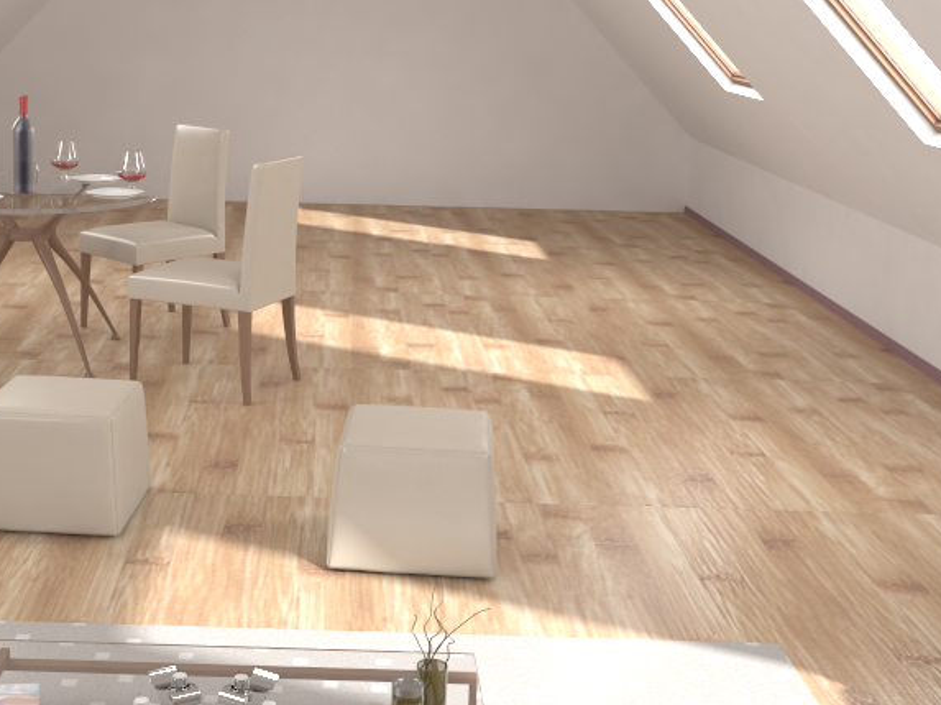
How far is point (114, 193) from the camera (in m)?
6.424
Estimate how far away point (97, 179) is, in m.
6.878
